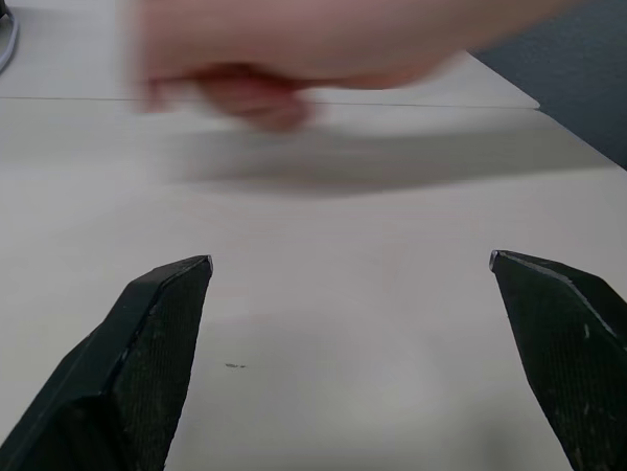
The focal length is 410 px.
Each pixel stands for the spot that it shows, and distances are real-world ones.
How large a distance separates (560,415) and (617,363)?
0.066ft

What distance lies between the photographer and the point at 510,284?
0.310 feet

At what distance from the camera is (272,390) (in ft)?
0.388

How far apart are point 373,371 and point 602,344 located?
0.076 m

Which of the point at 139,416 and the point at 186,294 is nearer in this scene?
the point at 139,416

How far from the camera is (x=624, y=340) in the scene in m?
0.061

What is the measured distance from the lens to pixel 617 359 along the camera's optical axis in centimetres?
6.1

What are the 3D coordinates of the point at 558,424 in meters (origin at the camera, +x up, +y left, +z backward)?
(-0.035, -0.045, -0.076)

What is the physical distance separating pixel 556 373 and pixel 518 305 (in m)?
0.017

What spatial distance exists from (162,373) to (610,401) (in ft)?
0.238

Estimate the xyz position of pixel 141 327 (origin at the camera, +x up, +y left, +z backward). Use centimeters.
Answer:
(-1.4, 2.7, -6.5)

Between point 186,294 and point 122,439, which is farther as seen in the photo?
point 186,294

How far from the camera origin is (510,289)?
0.310ft

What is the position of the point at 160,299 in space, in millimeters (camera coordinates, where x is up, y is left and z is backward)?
(-11, 27, -72)

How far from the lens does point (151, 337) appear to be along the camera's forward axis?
0.222 ft

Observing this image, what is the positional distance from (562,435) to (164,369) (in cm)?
7.3

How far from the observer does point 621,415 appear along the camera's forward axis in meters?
0.062

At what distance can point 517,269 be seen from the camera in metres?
0.091

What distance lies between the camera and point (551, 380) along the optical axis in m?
0.078

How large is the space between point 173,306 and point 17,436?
0.099 feet
